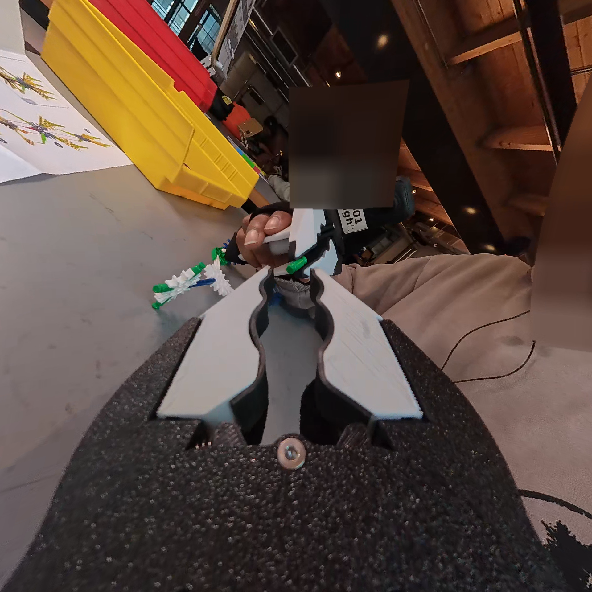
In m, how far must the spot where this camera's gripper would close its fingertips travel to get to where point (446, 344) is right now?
0.25

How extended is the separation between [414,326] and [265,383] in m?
0.32

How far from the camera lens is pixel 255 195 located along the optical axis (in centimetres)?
65.5

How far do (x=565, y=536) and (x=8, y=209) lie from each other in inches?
17.46

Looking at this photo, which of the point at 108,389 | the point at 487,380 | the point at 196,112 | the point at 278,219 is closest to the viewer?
the point at 108,389

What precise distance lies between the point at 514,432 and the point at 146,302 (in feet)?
1.09

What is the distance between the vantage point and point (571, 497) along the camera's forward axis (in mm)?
180

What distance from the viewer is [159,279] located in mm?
232

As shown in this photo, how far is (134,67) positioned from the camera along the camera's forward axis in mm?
317

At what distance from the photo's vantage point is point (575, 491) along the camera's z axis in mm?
180

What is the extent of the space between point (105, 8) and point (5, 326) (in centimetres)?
67.5

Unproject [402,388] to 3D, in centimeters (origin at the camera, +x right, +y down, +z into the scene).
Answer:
(3.0, 2.6, 7.0)

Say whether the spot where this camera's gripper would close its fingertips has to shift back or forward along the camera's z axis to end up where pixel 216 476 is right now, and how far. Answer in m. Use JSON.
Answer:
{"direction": "back", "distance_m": 0.104}

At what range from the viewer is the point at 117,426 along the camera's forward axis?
0.198 feet

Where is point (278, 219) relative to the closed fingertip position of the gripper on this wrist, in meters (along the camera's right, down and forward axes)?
(-0.015, -0.051, 0.059)

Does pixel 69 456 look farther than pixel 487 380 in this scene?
No

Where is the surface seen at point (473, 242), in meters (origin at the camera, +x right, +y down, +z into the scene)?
(3.385, -1.022, 4.747)

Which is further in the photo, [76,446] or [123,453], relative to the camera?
[76,446]

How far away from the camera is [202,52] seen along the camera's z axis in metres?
2.51

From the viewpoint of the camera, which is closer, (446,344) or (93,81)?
(446,344)

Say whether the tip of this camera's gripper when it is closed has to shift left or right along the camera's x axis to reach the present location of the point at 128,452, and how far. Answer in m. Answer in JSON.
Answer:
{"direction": "left", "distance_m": 0.037}

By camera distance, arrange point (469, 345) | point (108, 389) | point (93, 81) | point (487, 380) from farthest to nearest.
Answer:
point (93, 81), point (469, 345), point (487, 380), point (108, 389)

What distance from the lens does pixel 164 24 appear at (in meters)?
0.48

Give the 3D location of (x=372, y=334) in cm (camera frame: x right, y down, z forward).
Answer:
(2.7, 1.4, 8.9)

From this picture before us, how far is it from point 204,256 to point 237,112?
3.33 m

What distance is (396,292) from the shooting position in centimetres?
42.3

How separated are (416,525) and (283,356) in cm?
26.7
